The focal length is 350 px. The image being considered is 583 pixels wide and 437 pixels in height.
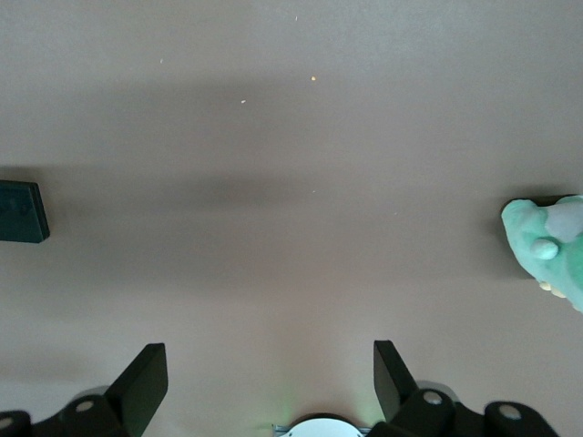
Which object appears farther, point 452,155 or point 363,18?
point 452,155

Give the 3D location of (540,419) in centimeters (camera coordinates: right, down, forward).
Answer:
(6.6, 5.3, 9.4)

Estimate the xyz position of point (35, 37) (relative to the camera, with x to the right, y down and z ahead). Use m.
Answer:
(-0.282, -0.199, 0.382)

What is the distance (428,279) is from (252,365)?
31.4 cm

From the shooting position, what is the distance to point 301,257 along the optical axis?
49.0cm

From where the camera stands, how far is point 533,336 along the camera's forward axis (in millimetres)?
538

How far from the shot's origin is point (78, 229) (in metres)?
0.483

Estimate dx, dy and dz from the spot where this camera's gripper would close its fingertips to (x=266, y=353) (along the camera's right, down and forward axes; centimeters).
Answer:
(-3.3, 15.7, 40.6)

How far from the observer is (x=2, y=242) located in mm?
495

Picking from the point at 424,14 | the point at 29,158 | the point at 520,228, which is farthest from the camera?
the point at 29,158

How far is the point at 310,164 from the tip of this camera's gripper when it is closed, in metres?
0.299

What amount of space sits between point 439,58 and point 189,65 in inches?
10.77

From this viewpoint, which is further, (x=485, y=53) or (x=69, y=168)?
(x=69, y=168)

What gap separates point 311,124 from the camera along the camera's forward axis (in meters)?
0.412

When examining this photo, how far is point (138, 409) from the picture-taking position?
121 mm

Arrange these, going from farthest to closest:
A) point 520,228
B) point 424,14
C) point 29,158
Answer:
point 29,158, point 520,228, point 424,14

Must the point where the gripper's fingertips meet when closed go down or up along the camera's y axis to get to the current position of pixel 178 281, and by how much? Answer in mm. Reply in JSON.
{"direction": "down", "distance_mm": 31}

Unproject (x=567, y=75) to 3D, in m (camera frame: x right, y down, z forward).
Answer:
(0.297, -0.158, 0.380)

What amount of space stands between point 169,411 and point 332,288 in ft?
1.324

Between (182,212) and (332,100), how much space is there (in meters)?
0.238

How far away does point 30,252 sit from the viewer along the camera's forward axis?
0.502m

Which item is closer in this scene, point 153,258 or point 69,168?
point 69,168

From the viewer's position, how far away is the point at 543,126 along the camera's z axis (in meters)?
0.404

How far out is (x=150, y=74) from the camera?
39.4 centimetres

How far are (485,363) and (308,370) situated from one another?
288 millimetres

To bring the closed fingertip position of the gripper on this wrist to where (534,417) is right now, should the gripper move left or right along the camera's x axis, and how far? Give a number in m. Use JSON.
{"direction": "right", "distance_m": 0.075}

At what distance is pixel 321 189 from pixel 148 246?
0.252m
